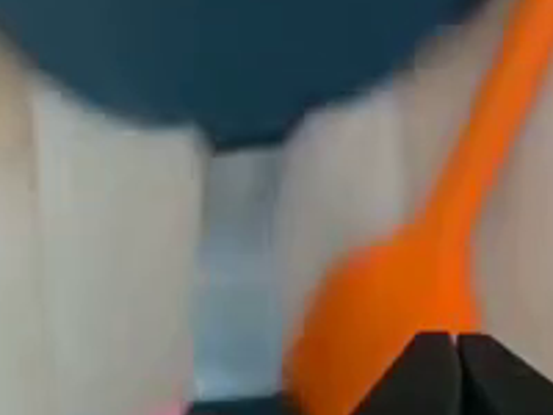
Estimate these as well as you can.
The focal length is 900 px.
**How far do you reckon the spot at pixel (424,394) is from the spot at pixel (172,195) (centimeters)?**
Roughly 13.6 centimeters.

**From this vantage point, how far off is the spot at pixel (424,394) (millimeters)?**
Looks like 83 millimeters.

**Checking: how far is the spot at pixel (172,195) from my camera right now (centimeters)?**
Approximately 21.2 centimeters.

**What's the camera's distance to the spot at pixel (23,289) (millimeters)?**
It's about 218 millimeters away.

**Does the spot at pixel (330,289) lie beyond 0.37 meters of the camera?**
no

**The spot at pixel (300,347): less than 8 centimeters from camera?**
no

